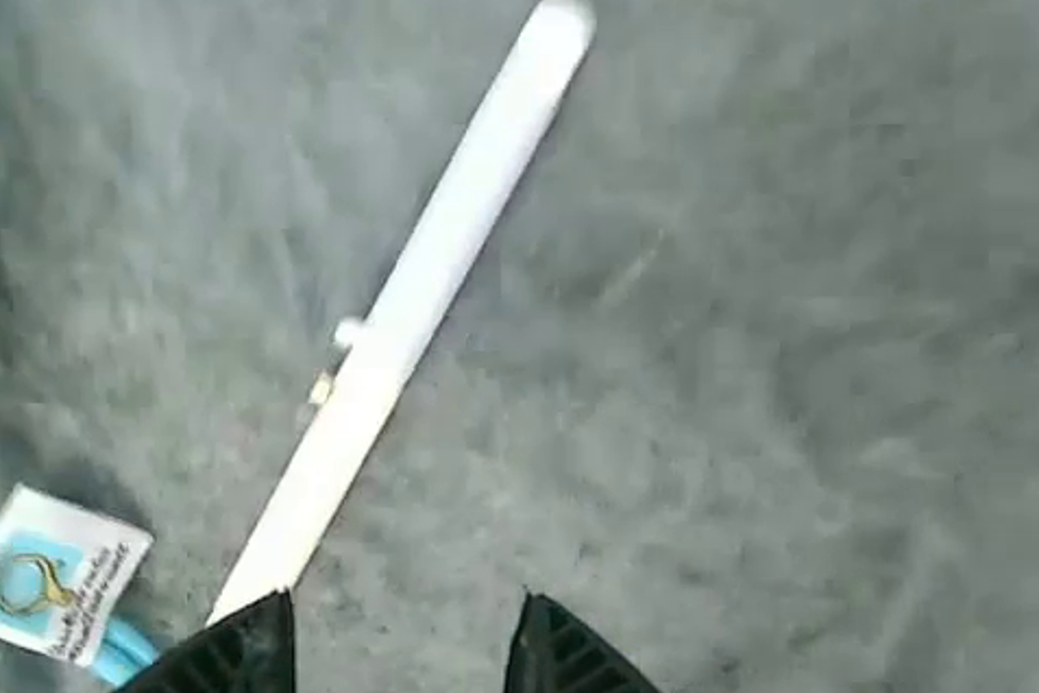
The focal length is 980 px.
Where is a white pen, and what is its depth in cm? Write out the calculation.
Location: (406, 321)
Edge pixels: (376, 298), (437, 332)
Size in the image = sqrt((437 - 376)**2 + (332 - 298)**2) = 70 px
Real size ~ 1.3 cm
Distance = focal length * real size / size in the image = 980 * 1.3 / 70 = 18.2 cm
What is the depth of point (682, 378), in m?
0.190
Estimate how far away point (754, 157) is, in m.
0.180
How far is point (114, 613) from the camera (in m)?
0.200
